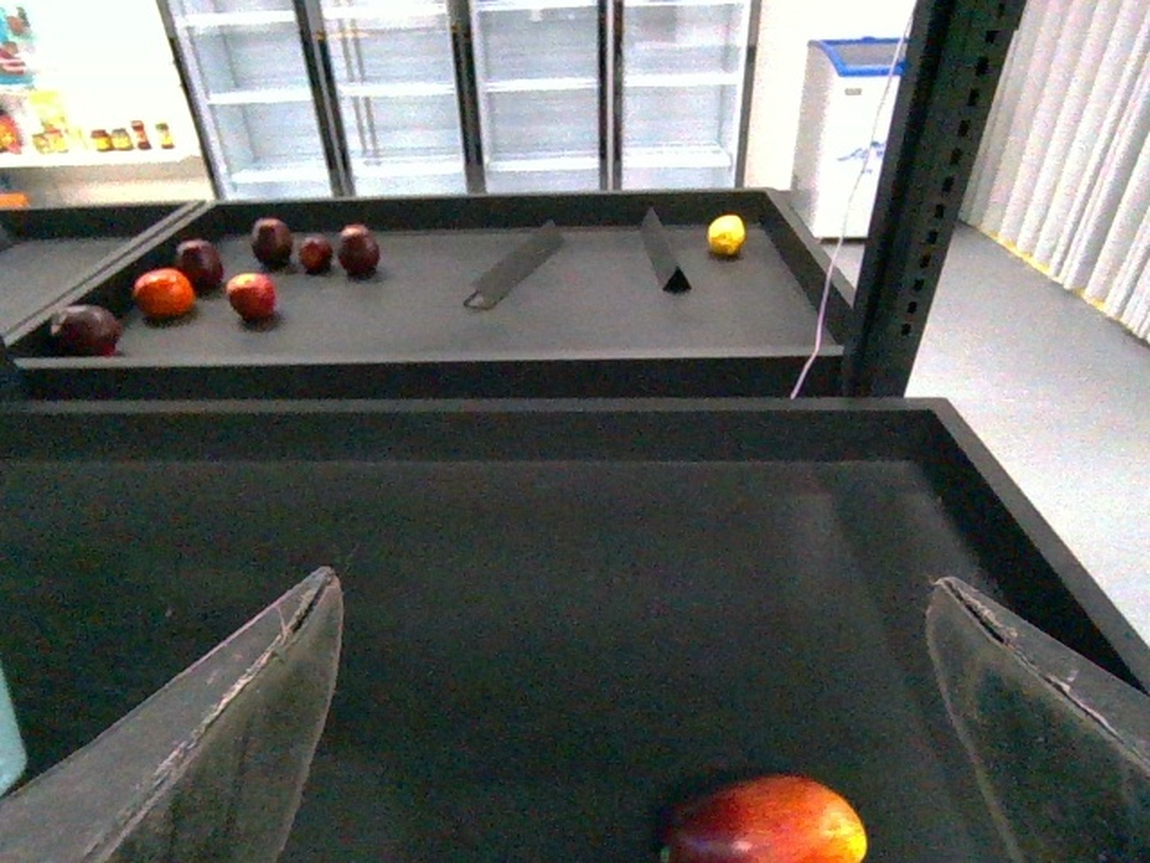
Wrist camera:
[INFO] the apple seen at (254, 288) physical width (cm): 6.7
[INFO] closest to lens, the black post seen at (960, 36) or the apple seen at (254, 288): black post
